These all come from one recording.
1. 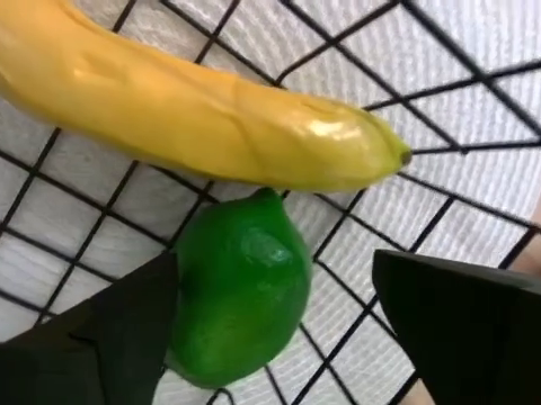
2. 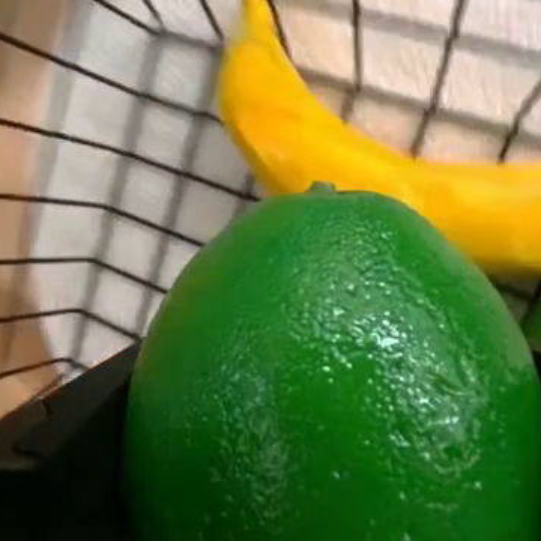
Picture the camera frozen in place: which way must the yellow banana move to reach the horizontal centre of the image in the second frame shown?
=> left
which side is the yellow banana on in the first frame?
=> left
